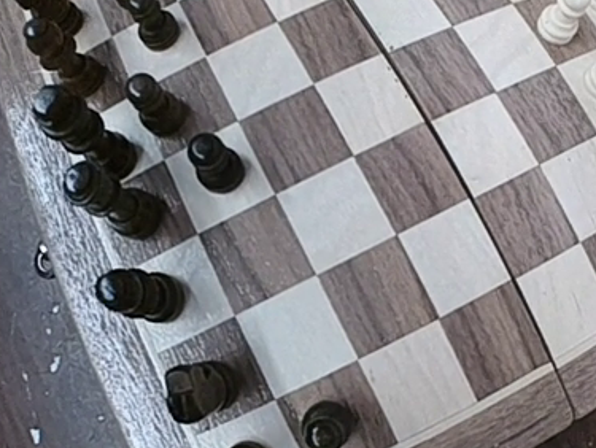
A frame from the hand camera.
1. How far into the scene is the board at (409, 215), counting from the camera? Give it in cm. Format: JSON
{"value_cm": 17.7}
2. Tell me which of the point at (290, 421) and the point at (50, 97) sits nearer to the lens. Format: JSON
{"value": "point at (50, 97)"}
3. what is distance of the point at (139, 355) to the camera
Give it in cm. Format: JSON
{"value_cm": 17.4}
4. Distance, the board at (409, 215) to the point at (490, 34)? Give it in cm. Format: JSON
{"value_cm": 8.0}
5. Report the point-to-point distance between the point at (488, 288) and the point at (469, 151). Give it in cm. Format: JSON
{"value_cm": 4.7}
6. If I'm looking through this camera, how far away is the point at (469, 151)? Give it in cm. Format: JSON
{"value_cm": 18.0}
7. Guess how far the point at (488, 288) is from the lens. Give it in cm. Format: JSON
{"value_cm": 17.0}
